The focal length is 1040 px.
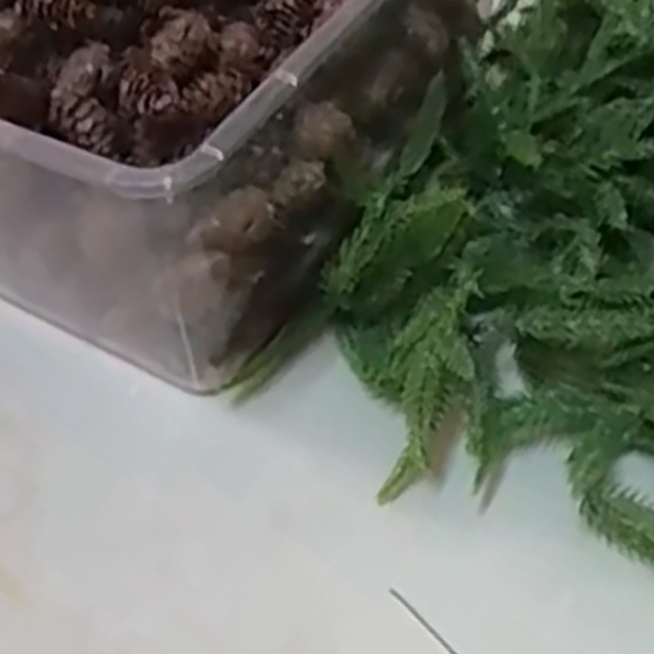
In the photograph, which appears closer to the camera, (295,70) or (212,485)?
(295,70)

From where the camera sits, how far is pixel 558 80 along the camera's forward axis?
1.520ft

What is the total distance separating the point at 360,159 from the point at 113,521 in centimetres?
18.9

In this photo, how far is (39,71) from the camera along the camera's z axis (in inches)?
18.40

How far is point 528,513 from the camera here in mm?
405

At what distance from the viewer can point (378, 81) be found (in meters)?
0.46

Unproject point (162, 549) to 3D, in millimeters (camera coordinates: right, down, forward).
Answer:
(-64, 87, 404)

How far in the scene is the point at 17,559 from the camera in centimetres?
40.7

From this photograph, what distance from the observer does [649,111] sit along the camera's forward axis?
0.43 metres

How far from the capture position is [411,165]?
45.1 centimetres

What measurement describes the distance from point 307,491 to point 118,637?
3.66 inches

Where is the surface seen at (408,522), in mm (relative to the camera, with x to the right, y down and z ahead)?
(31, 75, 406)

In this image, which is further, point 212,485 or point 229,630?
point 212,485

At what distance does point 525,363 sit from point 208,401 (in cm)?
13.6

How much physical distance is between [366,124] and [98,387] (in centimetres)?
16.8

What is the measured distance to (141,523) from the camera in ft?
1.35

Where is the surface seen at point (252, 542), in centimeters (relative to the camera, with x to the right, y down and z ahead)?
(-2.9, 8.4, 40.8)

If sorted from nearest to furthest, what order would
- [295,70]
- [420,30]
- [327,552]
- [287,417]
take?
1. [295,70]
2. [327,552]
3. [287,417]
4. [420,30]

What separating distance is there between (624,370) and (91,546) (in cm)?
22.3

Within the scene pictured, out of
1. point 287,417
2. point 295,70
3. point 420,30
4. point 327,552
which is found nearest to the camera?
point 295,70

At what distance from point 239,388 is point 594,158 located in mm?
174

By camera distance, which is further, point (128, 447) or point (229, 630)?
point (128, 447)

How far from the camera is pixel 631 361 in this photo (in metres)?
0.42
